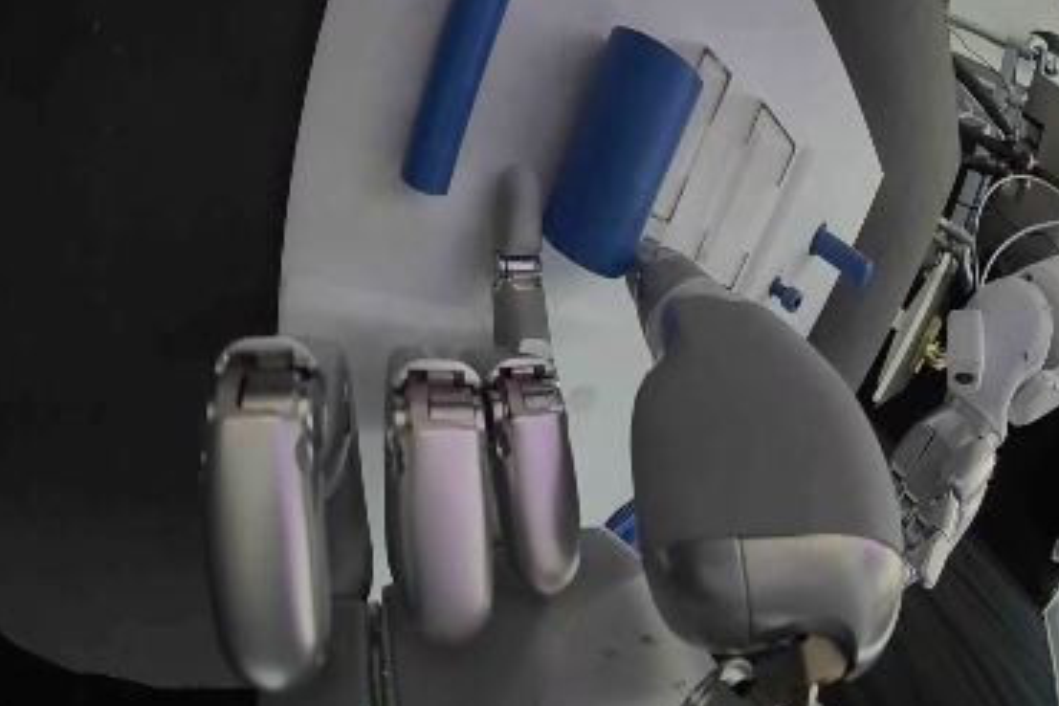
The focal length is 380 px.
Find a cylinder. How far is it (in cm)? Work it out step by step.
Pixel: (621, 147)
Edge pixels: (573, 135), (666, 172)
Size in pixels = √((666 − 573)² + (172 − 135)²) = 100 px
Physical size ≈ 3.1 cm
Distance from the camera = focal length × physical size / size in pixels = 380 × 3.1 / 100 = 11.8 cm
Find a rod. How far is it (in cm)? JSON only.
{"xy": [454, 73], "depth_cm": 8.9}
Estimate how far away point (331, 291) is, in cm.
10.6
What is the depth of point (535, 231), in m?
0.12
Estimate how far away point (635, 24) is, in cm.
12.1
